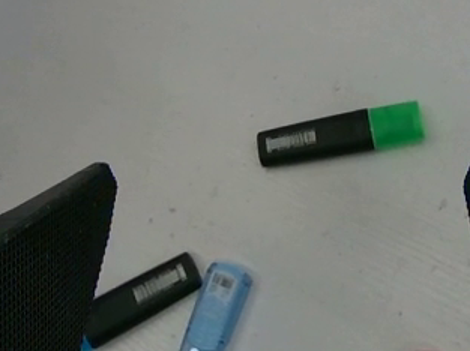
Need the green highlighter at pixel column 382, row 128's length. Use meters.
0.102 meters

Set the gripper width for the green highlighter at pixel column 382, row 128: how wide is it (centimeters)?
2.4 centimeters

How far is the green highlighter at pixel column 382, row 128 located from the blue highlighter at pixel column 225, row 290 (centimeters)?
13.4 centimeters

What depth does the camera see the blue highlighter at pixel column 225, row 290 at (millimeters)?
344 millimeters

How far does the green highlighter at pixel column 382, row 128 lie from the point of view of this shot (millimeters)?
364 millimeters

